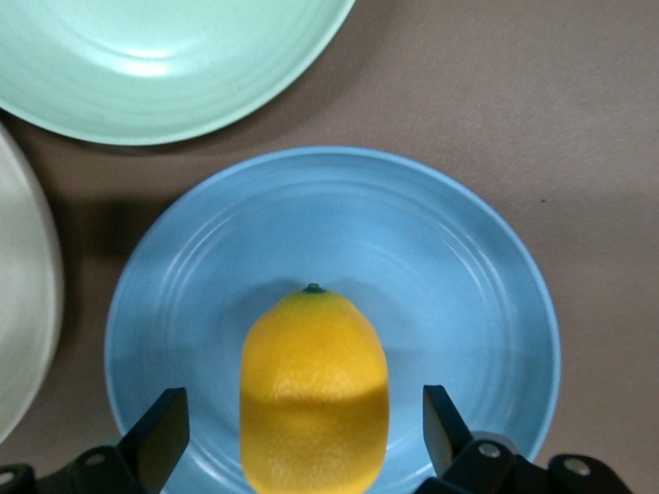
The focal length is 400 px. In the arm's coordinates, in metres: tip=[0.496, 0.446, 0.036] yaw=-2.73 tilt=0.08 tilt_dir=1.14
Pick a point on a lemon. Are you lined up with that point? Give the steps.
Lemon: pixel (314, 389)
Where the gripper would land: (305, 393)
Gap right in the image ≈ 0.006 m
Gap up in the image ≈ 0.015 m
Image right, in the arm's axes = (cos(yaw), sin(yaw)) = (cos(-2.73), sin(-2.73)) = (-0.916, -0.400)
Image up, in the arm's axes = (-sin(yaw), cos(yaw)) = (0.400, -0.916)
Move = gap right × image right + gap up × image up = 0.006 × (-0.916, -0.400) + 0.015 × (0.400, -0.916) = (0.001, -0.016) m
Goal = tip + move = (0.496, 0.446) + (0.001, -0.016) = (0.497, 0.430) m
Distance to move = √(0.001² + (-0.016)²) = 0.016 m
Lined up (within 0.02 m)? 0.016 < 0.02, so yes
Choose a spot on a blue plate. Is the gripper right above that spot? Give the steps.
Blue plate: pixel (484, 298)
Where the gripper would land: (305, 393)
Gap right in the image ≈ 0.079 m
Gap up in the image ≈ 0.033 m
Image right, in the arm's axes = (cos(yaw), sin(yaw)) = (cos(-2.73), sin(-2.73)) = (-0.916, -0.400)
Image up, in the arm's axes = (-sin(yaw), cos(yaw)) = (0.400, -0.916)
Move = gap right × image right + gap up × image up = 0.079 × (-0.916, -0.400) + 0.033 × (0.400, -0.916) = (-0.059, -0.062) m
Goal = tip + move = (0.496, 0.446) + (-0.059, -0.062) = (0.437, 0.384) m
Distance to move = √((-0.059)² + (-0.062)²) = 0.086 m
Lined up (within 0.02 m)? 0.086 ≥ 0.02, so no
